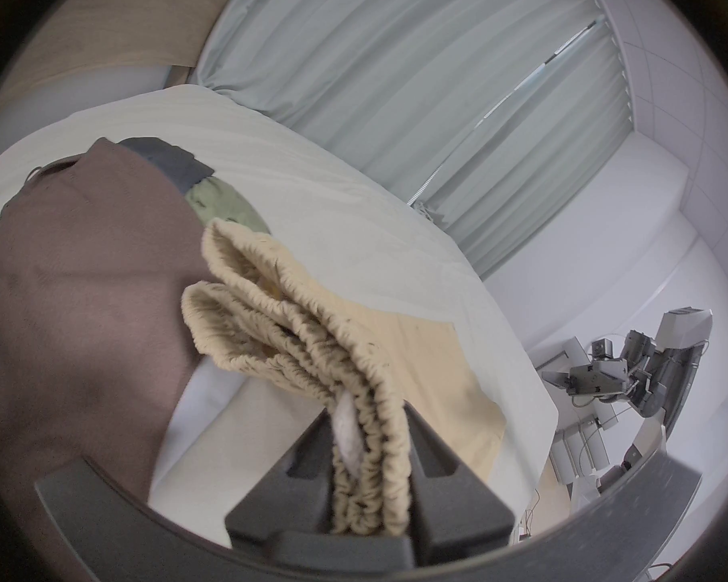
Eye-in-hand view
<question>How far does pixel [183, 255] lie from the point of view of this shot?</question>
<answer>134 mm</answer>
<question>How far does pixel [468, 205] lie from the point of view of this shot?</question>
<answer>1400 mm</answer>
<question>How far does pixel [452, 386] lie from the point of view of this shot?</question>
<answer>309 mm</answer>
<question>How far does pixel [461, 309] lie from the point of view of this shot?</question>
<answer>596 mm</answer>
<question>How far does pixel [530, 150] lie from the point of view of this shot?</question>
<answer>1042 mm</answer>
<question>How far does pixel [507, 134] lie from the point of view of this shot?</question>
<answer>955 mm</answer>
